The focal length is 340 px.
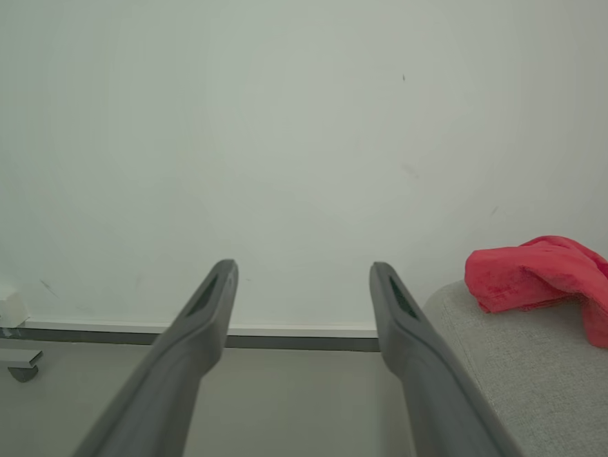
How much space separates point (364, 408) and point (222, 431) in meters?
0.28

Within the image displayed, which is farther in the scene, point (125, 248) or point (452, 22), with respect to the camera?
point (125, 248)

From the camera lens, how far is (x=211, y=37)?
60.5 centimetres

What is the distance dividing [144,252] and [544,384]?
774 mm

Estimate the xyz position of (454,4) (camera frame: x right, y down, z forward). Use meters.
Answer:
(0.236, -0.354, 0.541)

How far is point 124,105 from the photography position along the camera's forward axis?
2.176 feet

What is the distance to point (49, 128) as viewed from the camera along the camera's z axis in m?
0.70

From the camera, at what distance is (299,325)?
802mm

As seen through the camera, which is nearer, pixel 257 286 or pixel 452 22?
pixel 452 22

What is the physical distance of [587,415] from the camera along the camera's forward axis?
0.768 feet

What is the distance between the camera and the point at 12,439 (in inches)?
24.71

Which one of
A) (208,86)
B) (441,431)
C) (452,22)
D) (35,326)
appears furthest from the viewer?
(35,326)

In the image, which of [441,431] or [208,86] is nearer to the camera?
[441,431]

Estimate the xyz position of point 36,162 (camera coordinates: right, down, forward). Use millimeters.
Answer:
(-585, -145, 728)

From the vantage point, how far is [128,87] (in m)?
0.65

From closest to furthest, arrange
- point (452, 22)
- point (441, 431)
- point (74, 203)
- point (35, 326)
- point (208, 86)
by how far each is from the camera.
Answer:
point (441, 431) < point (452, 22) < point (208, 86) < point (74, 203) < point (35, 326)

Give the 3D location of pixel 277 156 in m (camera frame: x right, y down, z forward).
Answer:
(-0.055, -0.138, 0.662)

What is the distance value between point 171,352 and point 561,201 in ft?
2.48

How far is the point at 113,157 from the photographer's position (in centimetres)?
70.4

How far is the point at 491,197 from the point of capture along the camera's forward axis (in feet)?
2.09

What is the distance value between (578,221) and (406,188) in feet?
1.11

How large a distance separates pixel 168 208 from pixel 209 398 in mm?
423

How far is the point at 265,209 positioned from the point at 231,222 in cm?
8.2
